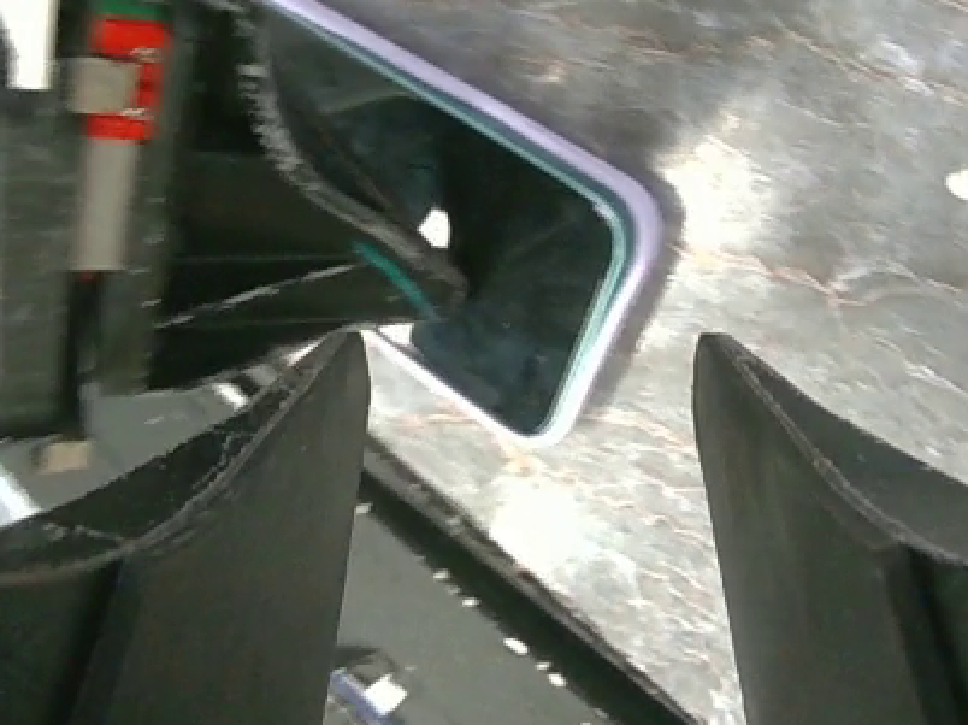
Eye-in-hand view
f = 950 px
**Does the direction the gripper faces take it within 20 mm of the phone at (557, 234)? Return a boolean.**
False

**How much reach is still needed along the approach axis to get level with the phone at (557, 234), in mm?**
64 mm.

